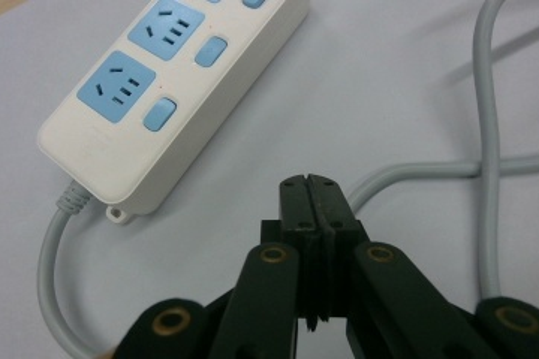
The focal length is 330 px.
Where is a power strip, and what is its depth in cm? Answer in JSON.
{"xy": [172, 90], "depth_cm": 16.3}
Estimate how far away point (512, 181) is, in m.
0.156
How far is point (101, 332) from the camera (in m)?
0.163
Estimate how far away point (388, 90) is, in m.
0.179
